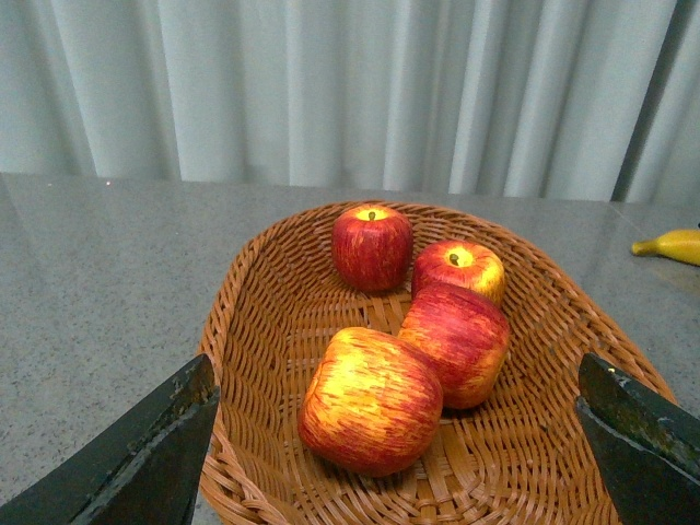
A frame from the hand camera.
How far apart are point (358, 56) and the wicker basket @ (257, 317) in real space, point to point? In inches, please. -> 17.7
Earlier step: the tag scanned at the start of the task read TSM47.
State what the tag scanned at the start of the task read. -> The tag read TSM47.
Tell me the distance between the camera and point (138, 168). In inches, please. -> 26.7
Depth to the wicker basket @ (257, 317), please. In inches, please. -> 11.8
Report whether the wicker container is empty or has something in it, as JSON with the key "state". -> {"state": "has something in it"}
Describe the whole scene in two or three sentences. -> A brown wicker basket with four red and yellow apples stands on a grey speckled surface, between two dark gripper fingers. A yellow banana, partly out of view, lies on the surface at the right. Pale grey curtains hang across the background.
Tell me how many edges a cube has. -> A cube has 12 edges.
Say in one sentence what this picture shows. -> A wicker basket holding four red and yellow apples sits on a grey speckled surface, with gripper fingers at the lower edges of the view.
Work out how much farther point (358, 56) lies from the camera than point (356, 475) does. In inches, please. -> 14.7
